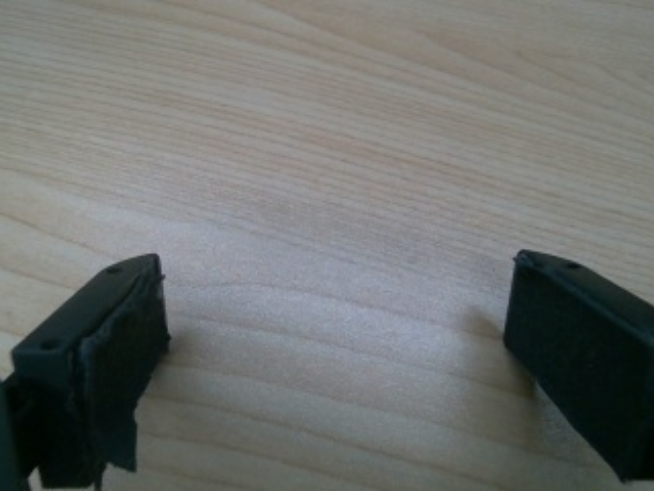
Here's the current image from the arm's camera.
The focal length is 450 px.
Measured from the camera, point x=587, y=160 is 13.3 centimeters away.
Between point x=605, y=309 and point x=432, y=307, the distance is 4.5 centimeters.
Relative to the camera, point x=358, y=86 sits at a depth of 14.3 centimeters.
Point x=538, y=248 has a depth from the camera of 11.8 centimeters.
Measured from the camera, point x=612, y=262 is 11.7 centimeters away.
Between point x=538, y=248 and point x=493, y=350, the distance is 3.2 centimeters.
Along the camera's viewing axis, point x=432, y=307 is 10.9 centimeters out.
